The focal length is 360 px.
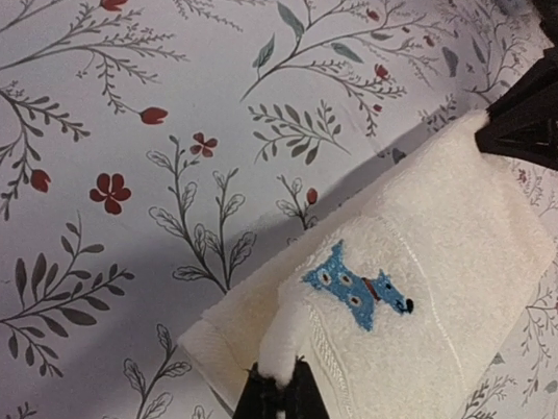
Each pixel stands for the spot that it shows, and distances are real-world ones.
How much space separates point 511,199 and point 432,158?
85 mm

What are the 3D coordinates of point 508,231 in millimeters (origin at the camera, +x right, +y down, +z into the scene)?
(155, 16, 206)

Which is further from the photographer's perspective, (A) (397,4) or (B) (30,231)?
(A) (397,4)

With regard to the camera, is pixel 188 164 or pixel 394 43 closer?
pixel 188 164

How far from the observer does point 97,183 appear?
131 mm

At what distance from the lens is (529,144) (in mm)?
196

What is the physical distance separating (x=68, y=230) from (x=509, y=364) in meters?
0.277

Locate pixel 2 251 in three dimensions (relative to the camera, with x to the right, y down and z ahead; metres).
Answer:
(-0.108, 0.018, 0.110)

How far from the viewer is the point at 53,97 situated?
0.130m

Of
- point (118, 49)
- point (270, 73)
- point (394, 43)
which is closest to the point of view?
point (118, 49)

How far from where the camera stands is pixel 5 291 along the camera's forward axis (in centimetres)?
10.7

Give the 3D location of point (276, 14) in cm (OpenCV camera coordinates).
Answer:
(-0.2, -11.5, 18.8)

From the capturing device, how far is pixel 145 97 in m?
0.147

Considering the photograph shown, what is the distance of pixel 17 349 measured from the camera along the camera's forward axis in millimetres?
104

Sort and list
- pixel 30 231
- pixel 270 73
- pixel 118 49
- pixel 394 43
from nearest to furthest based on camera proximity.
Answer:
pixel 30 231 < pixel 118 49 < pixel 270 73 < pixel 394 43

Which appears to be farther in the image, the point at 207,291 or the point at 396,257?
the point at 396,257

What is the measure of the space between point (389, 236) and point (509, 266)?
0.356 ft

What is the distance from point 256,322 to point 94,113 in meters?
0.112

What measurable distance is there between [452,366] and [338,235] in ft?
0.334

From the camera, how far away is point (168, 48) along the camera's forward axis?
0.514ft

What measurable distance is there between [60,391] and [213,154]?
11.9cm

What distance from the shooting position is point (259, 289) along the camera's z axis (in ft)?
0.471

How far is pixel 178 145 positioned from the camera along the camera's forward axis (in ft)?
0.487
